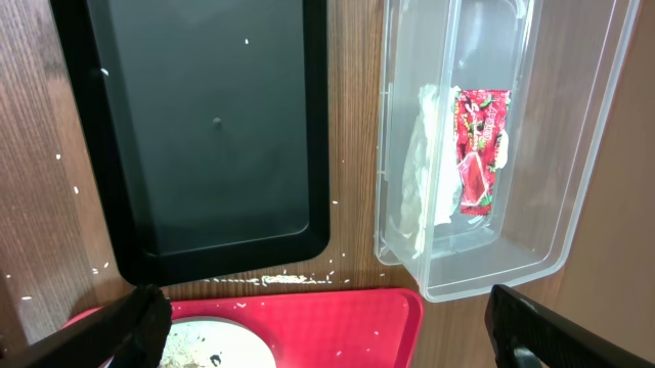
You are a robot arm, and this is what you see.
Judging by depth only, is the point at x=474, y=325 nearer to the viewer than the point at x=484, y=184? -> nope
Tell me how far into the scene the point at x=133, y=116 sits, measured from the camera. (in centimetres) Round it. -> about 27 centimeters
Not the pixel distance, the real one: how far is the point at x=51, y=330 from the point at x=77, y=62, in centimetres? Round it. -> about 25 centimeters
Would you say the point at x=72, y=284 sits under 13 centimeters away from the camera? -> nope
